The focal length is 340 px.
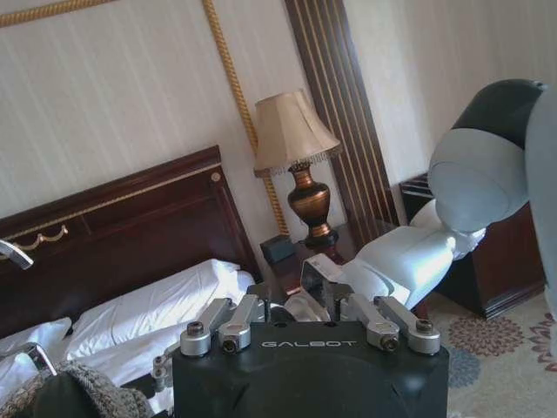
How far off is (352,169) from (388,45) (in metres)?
0.71

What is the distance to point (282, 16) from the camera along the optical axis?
1.74 metres

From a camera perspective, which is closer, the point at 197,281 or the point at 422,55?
the point at 197,281

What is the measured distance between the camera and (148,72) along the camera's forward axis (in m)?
1.64

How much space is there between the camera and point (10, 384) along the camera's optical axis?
127.4cm

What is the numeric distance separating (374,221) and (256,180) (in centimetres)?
67.1

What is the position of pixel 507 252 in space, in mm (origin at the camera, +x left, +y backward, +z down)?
(-1105, -1658, 191)

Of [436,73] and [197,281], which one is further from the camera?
[436,73]

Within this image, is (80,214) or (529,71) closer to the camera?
(80,214)

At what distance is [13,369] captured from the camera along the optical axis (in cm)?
131.9

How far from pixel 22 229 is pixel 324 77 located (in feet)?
5.41

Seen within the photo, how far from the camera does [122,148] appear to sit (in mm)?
1659

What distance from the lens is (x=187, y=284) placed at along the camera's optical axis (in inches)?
59.27

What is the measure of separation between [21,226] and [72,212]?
0.23m

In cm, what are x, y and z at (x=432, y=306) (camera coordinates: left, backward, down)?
(-85.0, -192.0, 51.9)

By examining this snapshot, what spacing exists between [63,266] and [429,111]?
213.0 cm

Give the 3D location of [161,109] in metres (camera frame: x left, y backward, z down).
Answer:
(0.586, -1.674, -0.513)

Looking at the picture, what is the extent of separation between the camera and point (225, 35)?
169.0 cm

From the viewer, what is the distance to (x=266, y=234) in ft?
6.22

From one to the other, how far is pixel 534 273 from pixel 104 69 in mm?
2330

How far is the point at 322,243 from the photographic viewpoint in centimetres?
168.3
